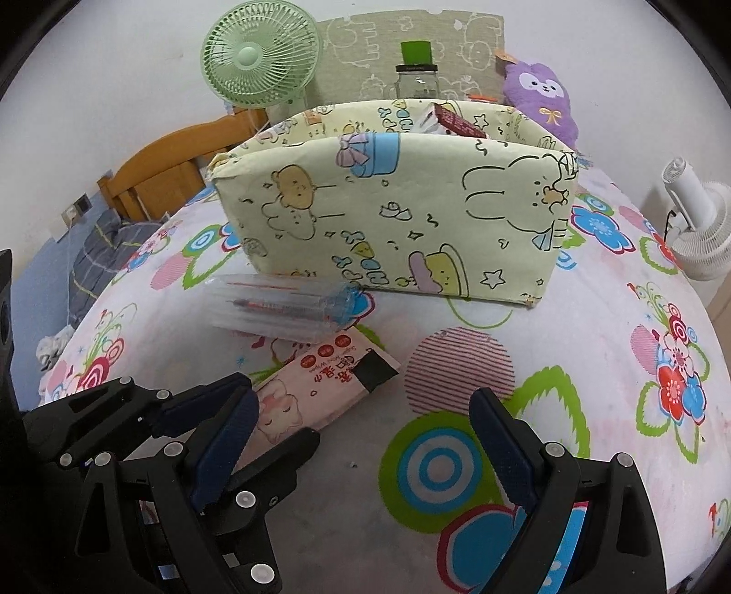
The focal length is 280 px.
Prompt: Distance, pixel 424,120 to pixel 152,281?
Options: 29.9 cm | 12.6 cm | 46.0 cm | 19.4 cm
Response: 29.9 cm

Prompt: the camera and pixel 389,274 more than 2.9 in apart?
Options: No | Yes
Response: Yes

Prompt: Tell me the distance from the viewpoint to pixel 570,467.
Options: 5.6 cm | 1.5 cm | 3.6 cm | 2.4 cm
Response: 5.6 cm

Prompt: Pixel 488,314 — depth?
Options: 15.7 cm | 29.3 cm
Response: 15.7 cm

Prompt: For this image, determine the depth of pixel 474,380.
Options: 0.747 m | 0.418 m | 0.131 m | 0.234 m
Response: 0.131 m

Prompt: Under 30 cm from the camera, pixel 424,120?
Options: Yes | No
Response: Yes

